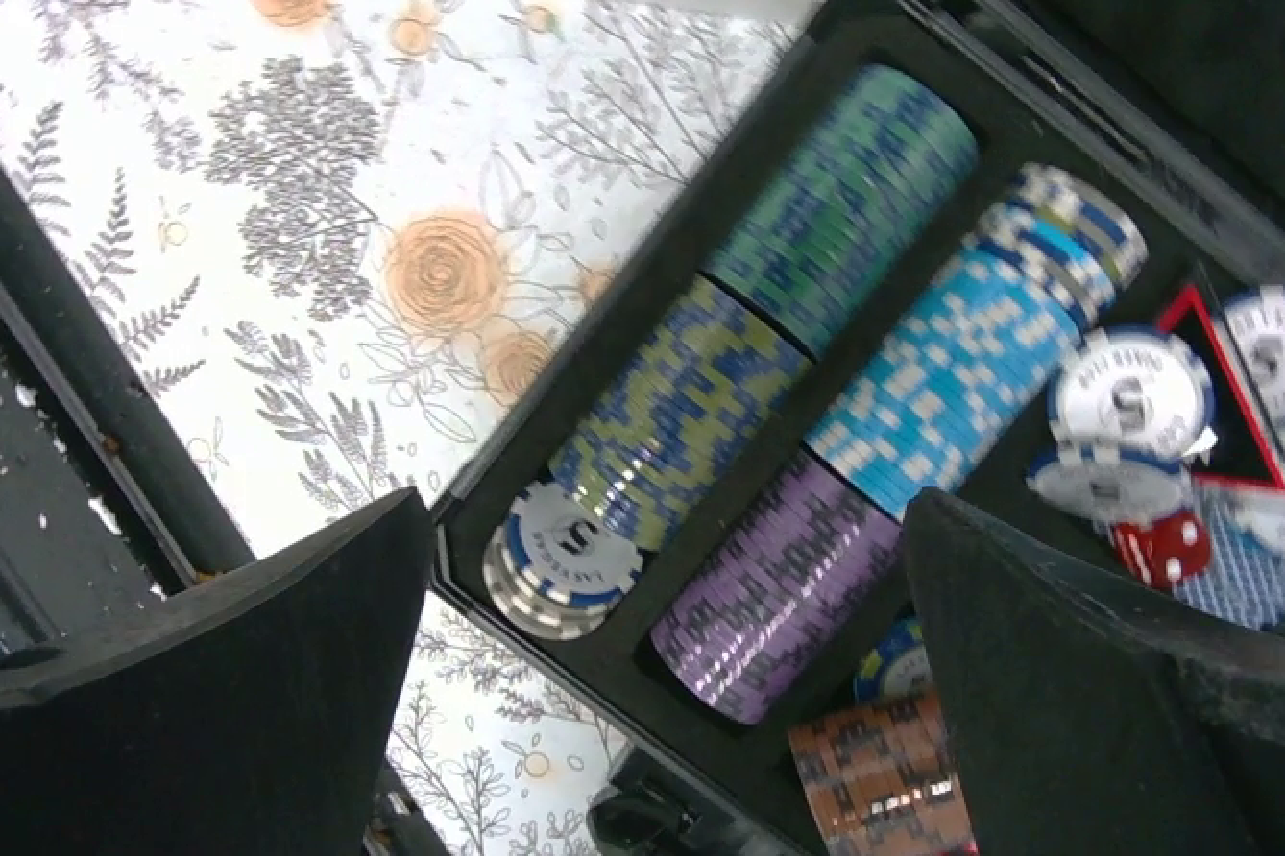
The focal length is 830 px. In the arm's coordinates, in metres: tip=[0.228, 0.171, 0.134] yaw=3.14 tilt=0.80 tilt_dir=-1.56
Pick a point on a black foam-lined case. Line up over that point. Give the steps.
Black foam-lined case: at (1262, 87)
Spot straight below the gripper: (672, 454)
Gap right in the picture: about 0.151 m
Gap up in the picture: about 0.092 m
Picture right, in the arm's axes = (cos(yaw), sin(yaw)) = (cos(3.14), sin(3.14)) = (-1.000, 0.002)
Picture up, in the arm's axes = (-sin(yaw), cos(yaw)) = (-0.002, -1.000)
Move = gap right * picture right + gap up * picture up = 0.151 * (-1.000, 0.002) + 0.092 * (-0.002, -1.000) = (-0.151, -0.092) m
New position = tip + move = (0.228, 0.171) + (-0.151, -0.092) = (0.077, 0.079) m
Length of the move = sqrt((-0.151)^2 + (-0.092)^2) = 0.177 m
Lined up before moving (within 0.02 m)? 0.177 >= 0.02, so no
